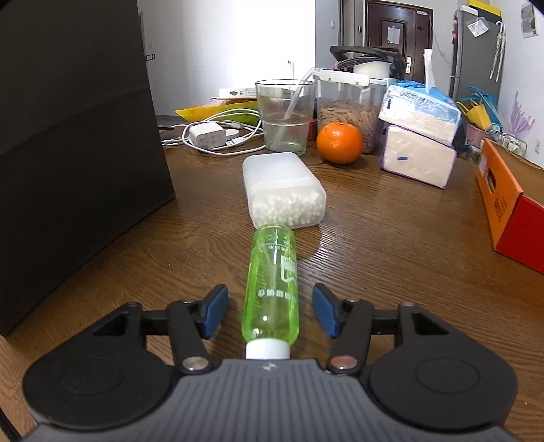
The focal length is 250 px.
Prompt: Locate the wooden worktop with one point. (Use 'null' if it's out of view.)
Response: (390, 238)

Prompt: What's the distance from my viewpoint to the spot at (208, 189) in inches? Round it. Number only.
Response: 11

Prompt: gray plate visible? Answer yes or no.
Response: No.

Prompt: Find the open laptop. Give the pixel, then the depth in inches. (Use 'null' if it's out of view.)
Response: null

Prompt: Measure the straight-line distance from the spot at (277, 63) to the spot at (323, 231). Answer in inches. Round it. Number only.
Response: 105

Prompt: Locate the green bottle and estimate the distance from the camera (inches). (Use 'null' if it's out of view.)
Response: (272, 289), 5 in

